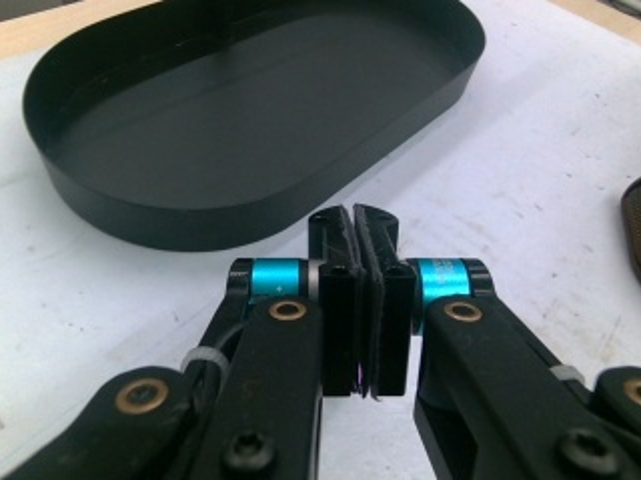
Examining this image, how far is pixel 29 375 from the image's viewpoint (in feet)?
0.496

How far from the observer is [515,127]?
285mm

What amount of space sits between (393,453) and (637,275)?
16.1 cm

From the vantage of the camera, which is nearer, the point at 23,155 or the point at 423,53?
the point at 23,155

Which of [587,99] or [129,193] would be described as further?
[587,99]

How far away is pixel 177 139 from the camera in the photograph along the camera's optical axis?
9.10 inches

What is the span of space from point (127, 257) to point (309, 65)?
18.1cm

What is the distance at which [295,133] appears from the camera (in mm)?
249

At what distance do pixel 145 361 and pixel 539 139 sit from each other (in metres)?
0.263

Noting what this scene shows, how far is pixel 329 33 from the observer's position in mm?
319

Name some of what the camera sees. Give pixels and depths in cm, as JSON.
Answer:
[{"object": "black oval tray", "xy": [187, 215], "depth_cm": 17.0}]

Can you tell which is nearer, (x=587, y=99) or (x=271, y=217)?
(x=271, y=217)

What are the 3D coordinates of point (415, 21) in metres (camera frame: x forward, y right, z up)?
(0.335, 0.073, 0.169)

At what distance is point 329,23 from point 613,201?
0.228 meters

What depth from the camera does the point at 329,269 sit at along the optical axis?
3.44 inches

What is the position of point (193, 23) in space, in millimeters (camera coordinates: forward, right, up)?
(274, -81, 138)

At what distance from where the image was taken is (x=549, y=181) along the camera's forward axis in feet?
0.849

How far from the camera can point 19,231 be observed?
0.605ft
